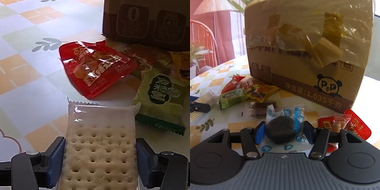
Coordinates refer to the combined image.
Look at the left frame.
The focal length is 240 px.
The red packet @ (x=97, y=69) is approximately 0.057 metres in width.
In this image, the depth of the green packet @ (x=160, y=98) is roughly 0.196 metres.
The camera sees the red packet @ (x=97, y=69) at a depth of 0.229 metres.
